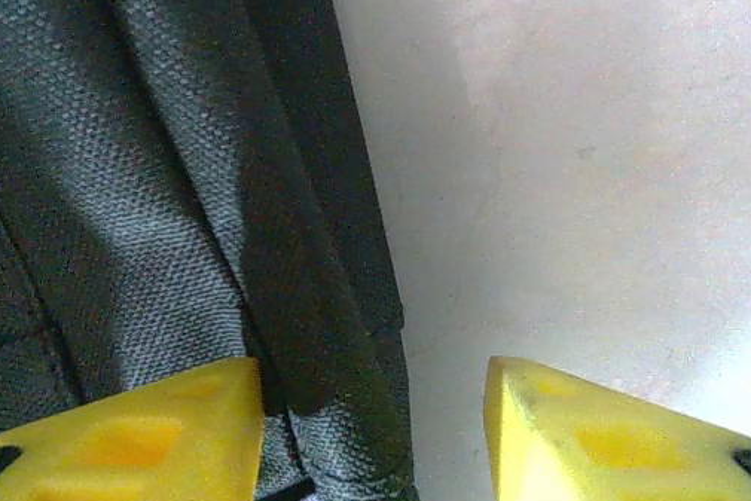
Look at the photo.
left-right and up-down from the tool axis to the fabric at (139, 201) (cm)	3.9 left; 2.6 up
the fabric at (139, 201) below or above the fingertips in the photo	above
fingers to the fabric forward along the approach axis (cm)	1.4
